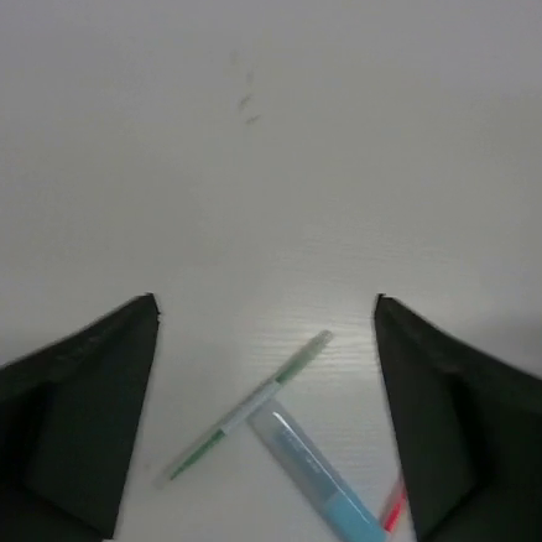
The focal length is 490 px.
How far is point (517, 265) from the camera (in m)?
0.393
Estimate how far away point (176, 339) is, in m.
0.334
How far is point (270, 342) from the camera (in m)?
0.345
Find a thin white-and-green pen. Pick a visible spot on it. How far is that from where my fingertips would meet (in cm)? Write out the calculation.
Where the fingertips would meet: at (264, 307), depth: about 14.9 cm
Thin white-and-green pen: at (319, 342), depth: about 35.1 cm
Forward = object depth - fingertip depth = 35.1 - 14.9 = 20.2 cm
Right of the fingertips: about 3.1 cm
Down from the fingertips: about 5.0 cm
Distance = sqrt(forward^2 + right^2 + down^2) = sqrt(20.2^2 + 3.1^2 + 5.0^2) = 21.0 cm
